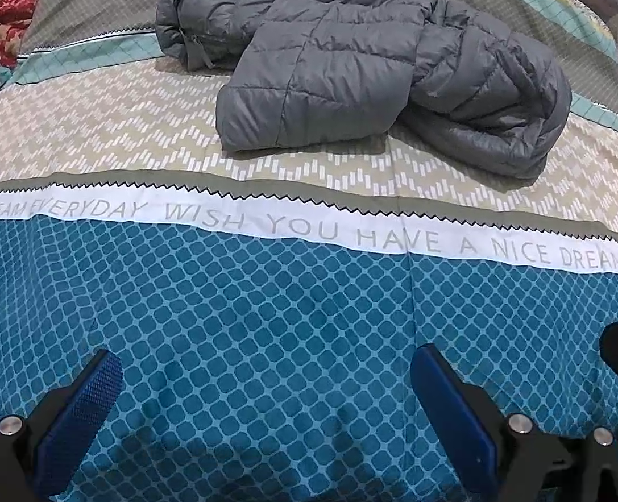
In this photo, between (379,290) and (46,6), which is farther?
(46,6)

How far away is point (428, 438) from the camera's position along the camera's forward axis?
0.179 metres

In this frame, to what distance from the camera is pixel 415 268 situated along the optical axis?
0.825 ft

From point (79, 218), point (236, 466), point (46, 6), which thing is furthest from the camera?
point (46, 6)

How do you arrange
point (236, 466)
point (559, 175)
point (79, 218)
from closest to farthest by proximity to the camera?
point (236, 466)
point (79, 218)
point (559, 175)

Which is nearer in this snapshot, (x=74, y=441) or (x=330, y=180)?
(x=74, y=441)

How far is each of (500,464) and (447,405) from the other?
2.9cm

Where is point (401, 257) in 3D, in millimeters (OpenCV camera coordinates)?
(70, 5, 258)

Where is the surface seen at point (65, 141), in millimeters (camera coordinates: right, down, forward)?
(-289, -135, 335)

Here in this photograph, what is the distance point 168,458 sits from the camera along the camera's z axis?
0.166m

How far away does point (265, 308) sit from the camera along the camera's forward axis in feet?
0.745

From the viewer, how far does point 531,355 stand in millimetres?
209

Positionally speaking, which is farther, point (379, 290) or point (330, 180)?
point (330, 180)

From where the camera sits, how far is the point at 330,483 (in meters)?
0.166

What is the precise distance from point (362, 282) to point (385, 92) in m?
0.163

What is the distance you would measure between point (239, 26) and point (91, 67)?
0.326 metres

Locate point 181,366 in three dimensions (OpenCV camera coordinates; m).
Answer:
(-0.076, 0.071, 0.195)

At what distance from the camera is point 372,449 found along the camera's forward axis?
17.7cm

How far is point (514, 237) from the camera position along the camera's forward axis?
0.273 metres

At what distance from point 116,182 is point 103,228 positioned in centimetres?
5.6

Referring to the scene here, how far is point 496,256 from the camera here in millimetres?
260

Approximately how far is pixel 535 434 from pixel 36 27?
0.878 metres

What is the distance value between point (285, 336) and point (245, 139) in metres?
0.176
